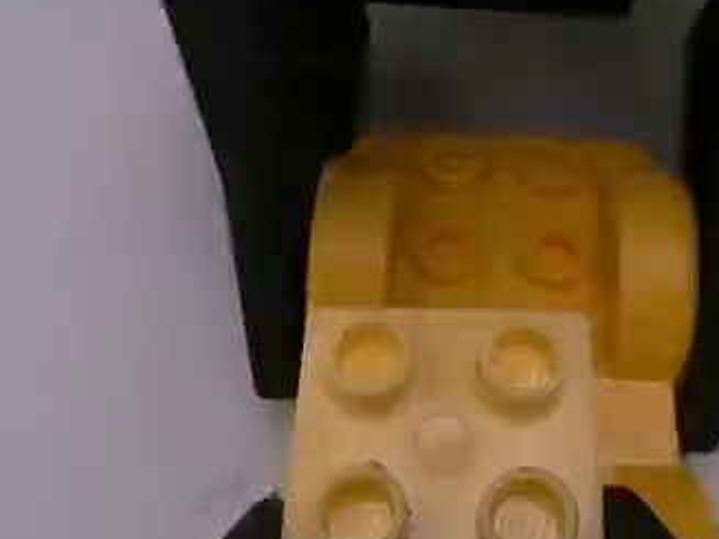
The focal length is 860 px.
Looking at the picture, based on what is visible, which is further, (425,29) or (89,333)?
(425,29)

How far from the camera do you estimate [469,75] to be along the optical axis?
0.173 meters

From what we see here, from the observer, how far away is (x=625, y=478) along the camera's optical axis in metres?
0.114

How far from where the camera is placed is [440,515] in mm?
85

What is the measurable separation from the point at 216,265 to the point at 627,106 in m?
0.086

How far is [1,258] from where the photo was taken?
0.164 m

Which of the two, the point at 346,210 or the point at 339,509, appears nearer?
the point at 339,509

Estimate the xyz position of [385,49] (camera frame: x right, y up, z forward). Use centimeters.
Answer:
(0.6, 4.6, 17.8)

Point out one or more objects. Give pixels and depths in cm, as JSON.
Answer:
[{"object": "pale yellow two-by-two block", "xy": [445, 430], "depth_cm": 9.0}]

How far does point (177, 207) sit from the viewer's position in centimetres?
16.5

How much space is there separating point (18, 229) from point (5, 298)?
14 mm

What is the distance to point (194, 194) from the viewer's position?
166 millimetres

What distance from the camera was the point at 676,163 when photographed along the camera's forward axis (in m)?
0.160

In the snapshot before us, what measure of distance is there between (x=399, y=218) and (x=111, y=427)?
0.202ft

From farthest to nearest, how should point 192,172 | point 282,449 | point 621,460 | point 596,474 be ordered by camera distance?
point 192,172, point 282,449, point 621,460, point 596,474

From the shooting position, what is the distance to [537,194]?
12.7cm

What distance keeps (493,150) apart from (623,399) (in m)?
0.042

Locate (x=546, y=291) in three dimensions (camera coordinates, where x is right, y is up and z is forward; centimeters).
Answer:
(2.7, -0.3, 12.3)
